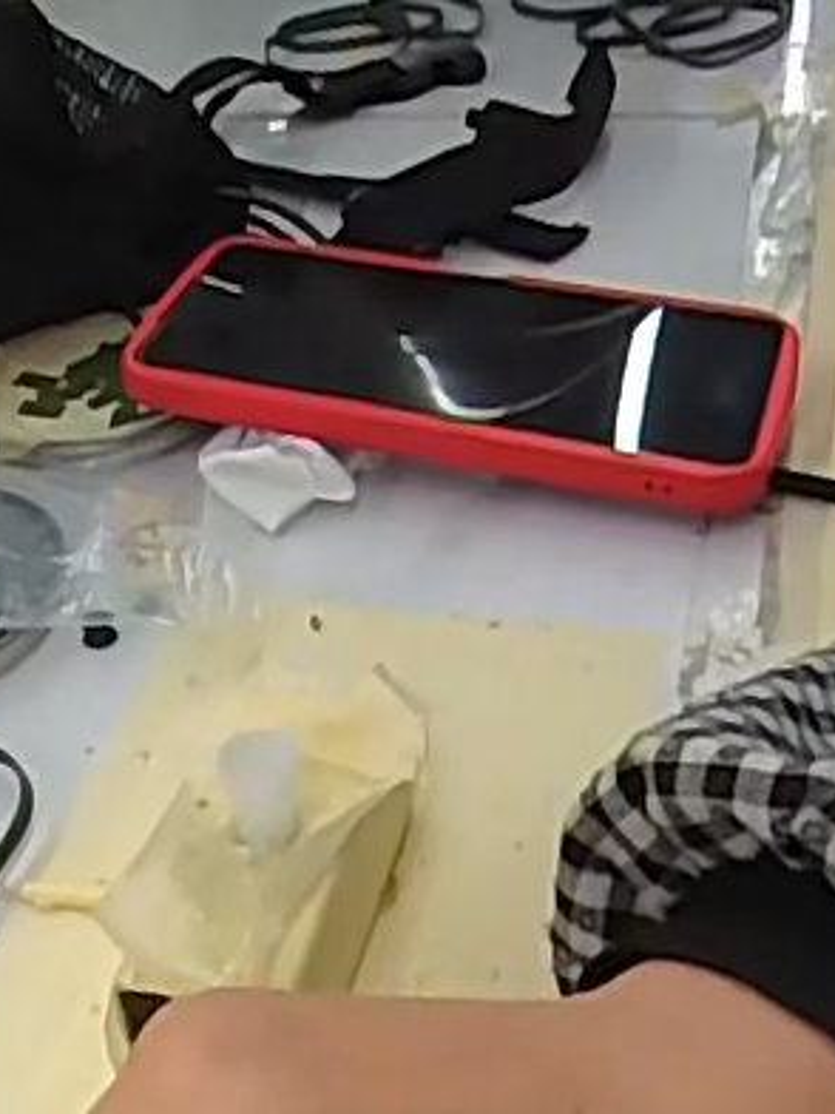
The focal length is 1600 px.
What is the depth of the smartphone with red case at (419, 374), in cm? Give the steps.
Edges: (142, 319), (790, 426)
True size: about 17.5 cm
Apparent size = sqrt((790 - 142)^2 + (426 - 319)^2) = 657 px
Distance from the camera = focal length * true size / apparent size = 1600 * 17.5 / 657 = 42.6 cm
